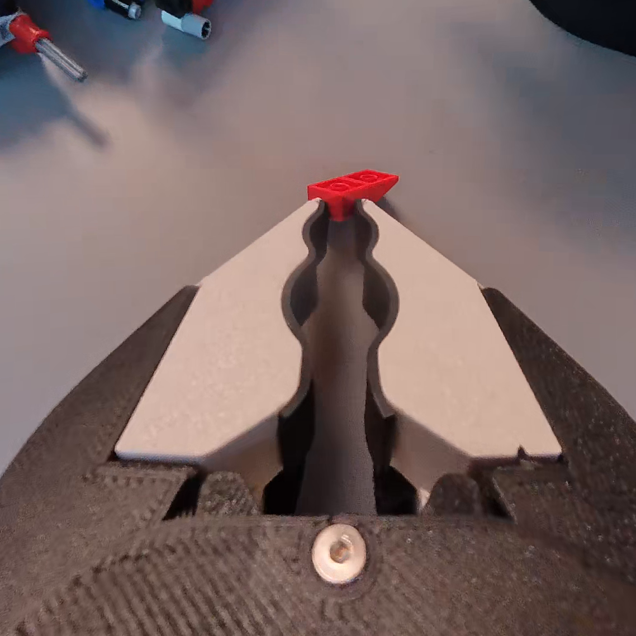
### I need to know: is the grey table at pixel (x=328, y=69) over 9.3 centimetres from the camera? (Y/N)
Y.

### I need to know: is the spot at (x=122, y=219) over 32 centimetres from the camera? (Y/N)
N.

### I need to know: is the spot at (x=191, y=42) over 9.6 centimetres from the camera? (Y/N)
Y.

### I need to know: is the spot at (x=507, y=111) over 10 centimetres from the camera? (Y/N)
Y.

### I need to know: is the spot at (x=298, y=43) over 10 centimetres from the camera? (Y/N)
Y.

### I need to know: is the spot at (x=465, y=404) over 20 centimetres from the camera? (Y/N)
N.

